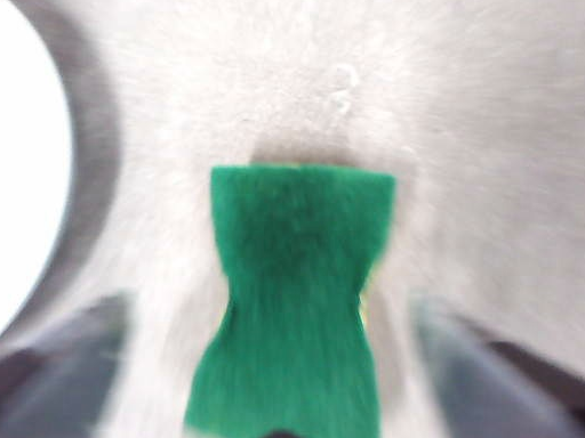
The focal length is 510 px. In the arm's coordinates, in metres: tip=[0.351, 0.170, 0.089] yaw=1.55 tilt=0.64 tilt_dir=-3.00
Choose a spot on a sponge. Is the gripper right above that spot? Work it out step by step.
Sponge: pixel (297, 311)
Where the gripper would land: (286, 309)
Error right in the picture ≈ 0.004 m
Error up in the picture ≈ -0.001 m
Picture right, in the arm's axes = (cos(yaw), sin(yaw)) = (cos(1.55), sin(1.55)) = (0.021, 1.000)
Picture up, in the arm's axes = (-sin(yaw), cos(yaw)) = (-1.000, 0.021)
Move = error right × picture right + error up × picture up = 0.004 × (0.021, 1.000) + (-0.001) × (-1.000, 0.021) = (0.001, 0.004) m
Goal = tip + move = (0.351, 0.170) + (0.001, 0.004) = (0.352, 0.174) m
Length of the move = √(0.001² + 0.004²) = 0.004 m
Lined up (within 0.02 m)? 0.004 < 0.02, so yes
